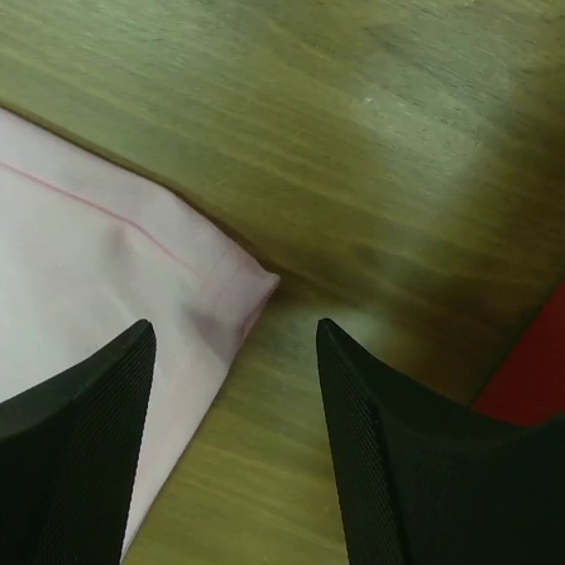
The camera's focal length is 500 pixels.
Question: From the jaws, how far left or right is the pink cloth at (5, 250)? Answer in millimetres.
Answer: left 79 millimetres

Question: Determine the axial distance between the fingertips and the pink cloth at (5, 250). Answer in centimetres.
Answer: 3.3 centimetres

